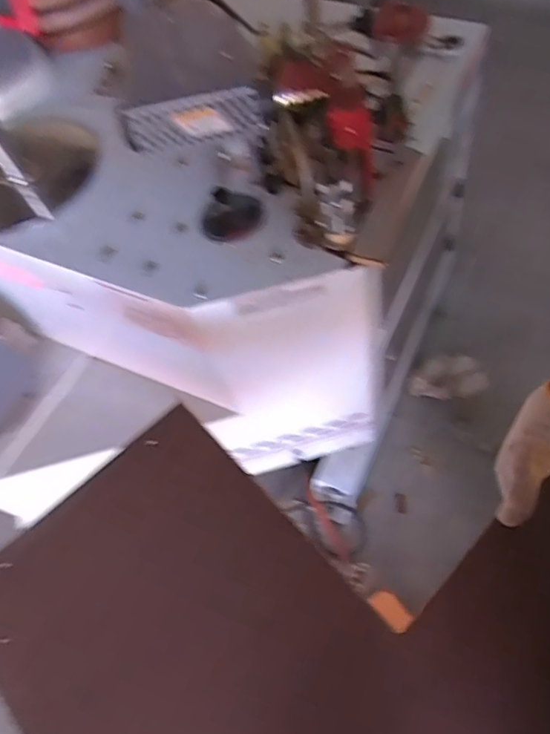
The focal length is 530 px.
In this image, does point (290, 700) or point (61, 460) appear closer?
point (290, 700)

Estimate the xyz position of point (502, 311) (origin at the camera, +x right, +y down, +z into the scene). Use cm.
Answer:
(82.0, -20.2, 180.0)

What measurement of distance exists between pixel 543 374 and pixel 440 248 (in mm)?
617

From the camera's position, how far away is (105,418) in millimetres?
1263

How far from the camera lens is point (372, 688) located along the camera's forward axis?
598mm

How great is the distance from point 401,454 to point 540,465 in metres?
1.02

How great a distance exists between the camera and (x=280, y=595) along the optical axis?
0.64 m

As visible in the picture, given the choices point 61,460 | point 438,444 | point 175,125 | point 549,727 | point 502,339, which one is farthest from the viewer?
point 502,339

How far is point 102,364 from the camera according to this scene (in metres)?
1.33

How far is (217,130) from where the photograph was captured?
29.74 inches

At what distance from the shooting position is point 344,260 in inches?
31.98

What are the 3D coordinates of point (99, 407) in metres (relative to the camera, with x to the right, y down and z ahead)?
(-0.381, 0.086, 1.255)

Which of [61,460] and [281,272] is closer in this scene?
[281,272]

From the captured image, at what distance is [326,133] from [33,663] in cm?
73.3

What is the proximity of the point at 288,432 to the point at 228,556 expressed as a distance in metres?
0.64

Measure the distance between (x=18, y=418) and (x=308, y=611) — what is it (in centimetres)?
87.7

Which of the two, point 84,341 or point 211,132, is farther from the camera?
point 84,341

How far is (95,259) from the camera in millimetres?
909

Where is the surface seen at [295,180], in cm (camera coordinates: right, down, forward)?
(3.8, -31.1, 86.2)

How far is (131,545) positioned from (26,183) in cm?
75.1

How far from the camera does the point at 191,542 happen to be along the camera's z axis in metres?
0.66

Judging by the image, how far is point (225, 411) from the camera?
118.8 centimetres

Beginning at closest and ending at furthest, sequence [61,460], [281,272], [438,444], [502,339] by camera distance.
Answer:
[281,272] < [61,460] < [438,444] < [502,339]
